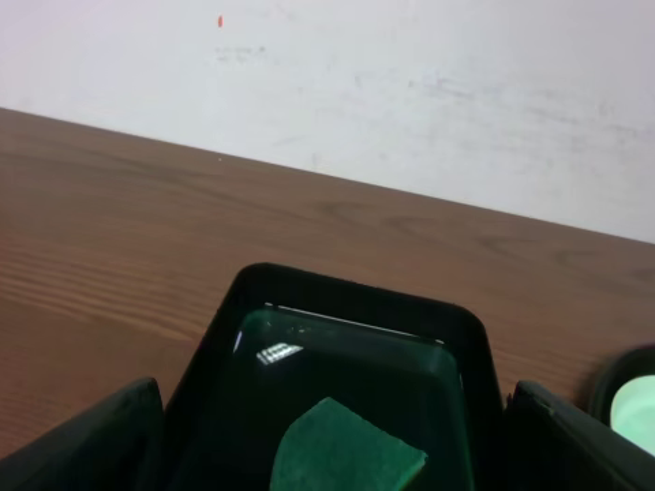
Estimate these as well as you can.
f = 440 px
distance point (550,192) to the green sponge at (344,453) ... 0.52 m
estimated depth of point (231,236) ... 0.45 m
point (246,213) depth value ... 0.49 m
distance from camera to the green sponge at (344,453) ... 0.24 m
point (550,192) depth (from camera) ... 0.62 m
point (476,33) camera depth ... 0.51 m
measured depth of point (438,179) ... 0.62 m
